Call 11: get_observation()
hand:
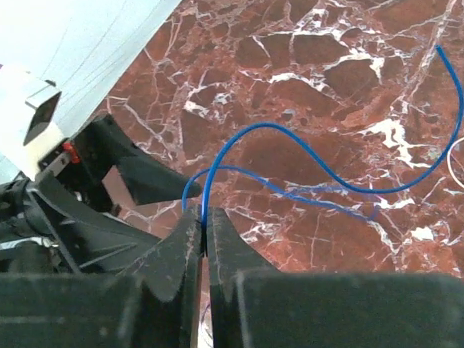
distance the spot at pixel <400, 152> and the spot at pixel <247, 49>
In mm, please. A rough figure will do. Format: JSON {"estimate_mm": 290}
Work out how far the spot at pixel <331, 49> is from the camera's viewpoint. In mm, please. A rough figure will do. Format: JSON {"estimate_mm": 563}
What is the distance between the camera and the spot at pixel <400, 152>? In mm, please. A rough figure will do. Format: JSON {"estimate_mm": 475}
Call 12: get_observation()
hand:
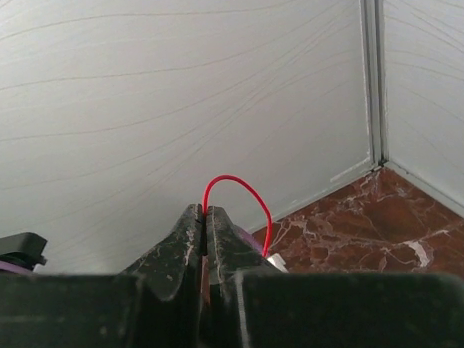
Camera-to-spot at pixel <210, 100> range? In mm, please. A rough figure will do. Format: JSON {"estimate_mm": 752}
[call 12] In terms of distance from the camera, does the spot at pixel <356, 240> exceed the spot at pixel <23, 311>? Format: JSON {"estimate": true}
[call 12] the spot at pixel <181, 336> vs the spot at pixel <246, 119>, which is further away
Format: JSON {"estimate": "spot at pixel <246, 119>"}
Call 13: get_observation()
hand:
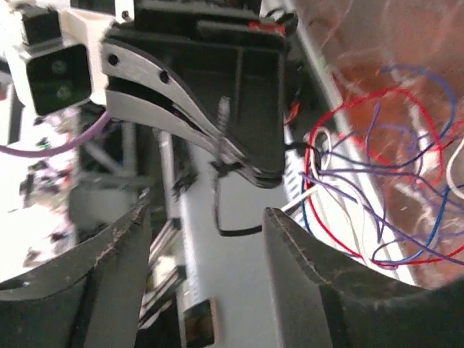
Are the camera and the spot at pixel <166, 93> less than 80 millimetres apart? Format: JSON {"estimate": false}
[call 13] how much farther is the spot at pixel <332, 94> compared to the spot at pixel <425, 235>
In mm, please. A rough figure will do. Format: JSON {"estimate_mm": 118}
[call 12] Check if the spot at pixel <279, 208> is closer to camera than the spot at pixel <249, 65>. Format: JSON {"estimate": false}
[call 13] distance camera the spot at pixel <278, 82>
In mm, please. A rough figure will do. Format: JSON {"estimate_mm": 208}
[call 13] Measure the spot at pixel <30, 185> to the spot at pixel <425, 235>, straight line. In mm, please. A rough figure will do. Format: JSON {"estimate_mm": 3609}
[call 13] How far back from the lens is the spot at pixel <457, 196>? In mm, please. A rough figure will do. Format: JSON {"estimate_mm": 324}
